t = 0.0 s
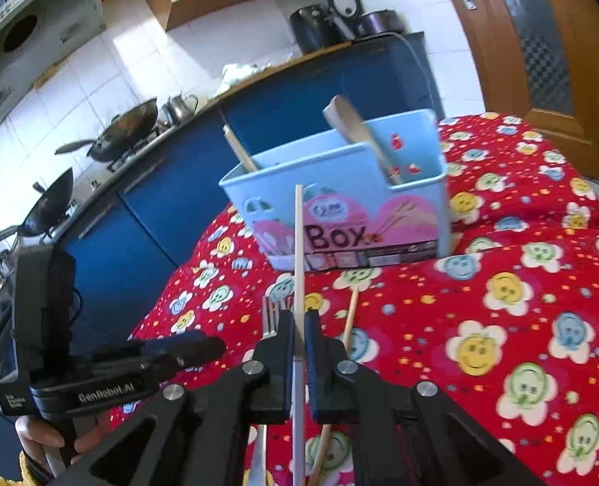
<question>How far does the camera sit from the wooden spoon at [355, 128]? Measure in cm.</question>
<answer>19.4</answer>
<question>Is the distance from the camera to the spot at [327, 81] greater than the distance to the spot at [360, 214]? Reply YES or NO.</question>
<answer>YES</answer>
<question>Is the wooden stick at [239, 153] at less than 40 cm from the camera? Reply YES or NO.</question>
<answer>YES</answer>
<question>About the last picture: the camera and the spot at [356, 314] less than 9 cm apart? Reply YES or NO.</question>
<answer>NO</answer>
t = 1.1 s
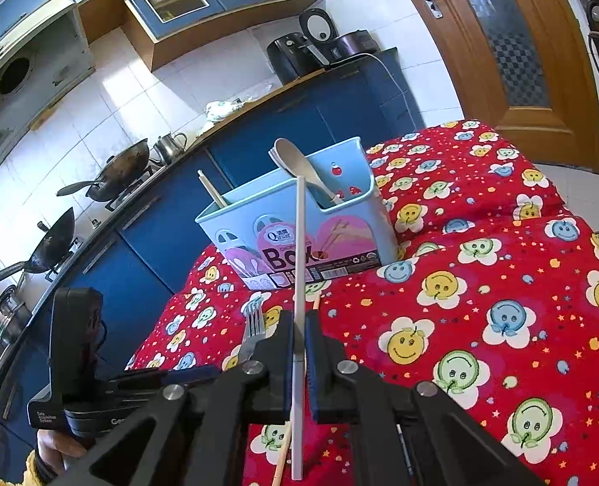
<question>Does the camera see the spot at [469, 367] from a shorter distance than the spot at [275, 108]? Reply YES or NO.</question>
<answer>YES</answer>
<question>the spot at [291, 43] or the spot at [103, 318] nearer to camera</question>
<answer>spot at [103, 318]</answer>
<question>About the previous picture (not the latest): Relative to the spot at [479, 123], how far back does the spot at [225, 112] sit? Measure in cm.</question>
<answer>35.8</answer>
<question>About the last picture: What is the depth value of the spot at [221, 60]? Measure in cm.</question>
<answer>113.1</answer>
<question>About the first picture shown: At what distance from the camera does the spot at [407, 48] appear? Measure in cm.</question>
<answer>96.5</answer>
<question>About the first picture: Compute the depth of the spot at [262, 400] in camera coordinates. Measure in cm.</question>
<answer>6.6</answer>
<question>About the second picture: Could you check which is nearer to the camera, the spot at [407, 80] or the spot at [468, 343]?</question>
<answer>spot at [468, 343]</answer>
